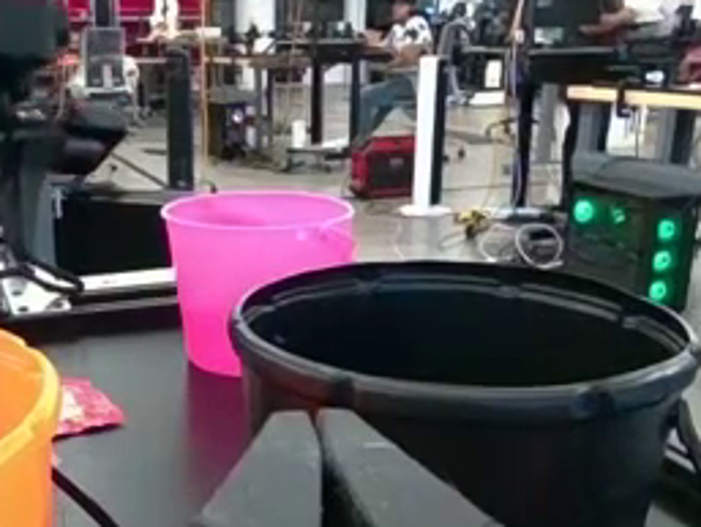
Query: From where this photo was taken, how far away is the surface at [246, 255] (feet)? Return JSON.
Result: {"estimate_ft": 2.0}
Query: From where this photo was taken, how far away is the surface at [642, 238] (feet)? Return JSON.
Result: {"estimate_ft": 11.6}
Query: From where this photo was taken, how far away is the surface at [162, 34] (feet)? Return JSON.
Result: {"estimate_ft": 16.8}
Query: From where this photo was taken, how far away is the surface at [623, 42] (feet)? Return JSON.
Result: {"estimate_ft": 12.5}
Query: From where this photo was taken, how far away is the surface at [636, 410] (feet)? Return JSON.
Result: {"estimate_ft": 1.0}
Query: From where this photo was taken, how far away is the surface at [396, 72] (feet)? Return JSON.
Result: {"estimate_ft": 18.0}
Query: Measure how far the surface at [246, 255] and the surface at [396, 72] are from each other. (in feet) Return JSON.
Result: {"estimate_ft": 16.4}
